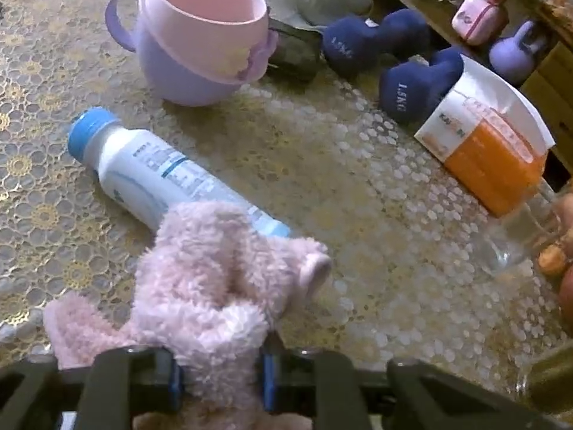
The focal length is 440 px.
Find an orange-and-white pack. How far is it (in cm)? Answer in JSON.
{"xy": [491, 142], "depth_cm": 36.4}
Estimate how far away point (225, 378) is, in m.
0.109
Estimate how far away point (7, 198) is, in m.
0.278
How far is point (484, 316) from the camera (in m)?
0.336
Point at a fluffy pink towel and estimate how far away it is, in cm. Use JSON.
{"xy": [223, 273], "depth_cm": 12.9}
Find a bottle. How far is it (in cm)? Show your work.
Location: (163, 178)
Opposite edges: (149, 227), (193, 162)
Apparent span = sqrt((193 - 149)^2 + (227 - 162)^2) = 78 px
Physical span ≈ 4.9 cm
Depth = focal length * physical span / apparent span = 440 * 4.9 / 78 = 27.6 cm
